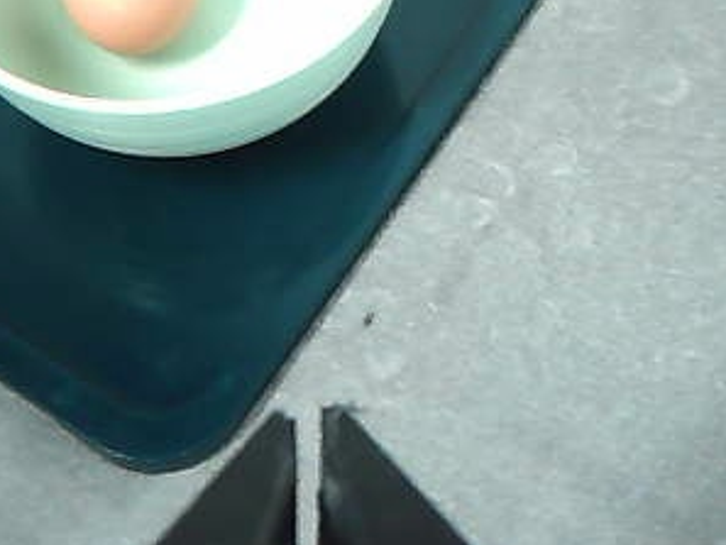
Which sits closer to the camera, the surface at <556, 502> or the surface at <235, 72>, in this frame?
Answer: surface at <556, 502>
Tell me the distance from the camera to the surface at <592, 355>. Use cm. Digits only.
Answer: 29.6
If I'm looking through this camera, how far away is the surface at <411, 211>, in cm? Digits only.
Answer: 31.6
